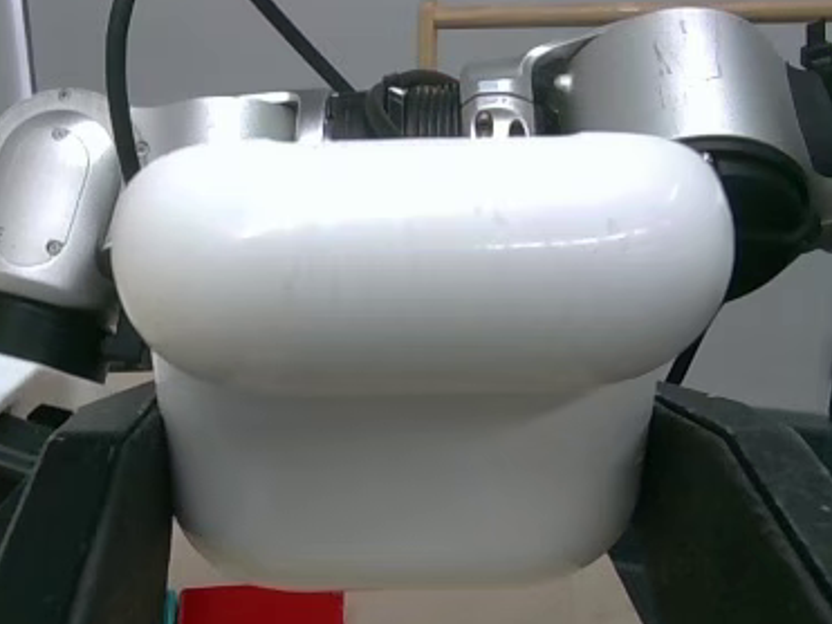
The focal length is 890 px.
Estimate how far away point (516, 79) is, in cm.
27.7
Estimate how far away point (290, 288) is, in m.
0.072
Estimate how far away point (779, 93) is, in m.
0.256
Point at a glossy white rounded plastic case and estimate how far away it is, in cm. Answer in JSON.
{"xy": [409, 337], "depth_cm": 7.3}
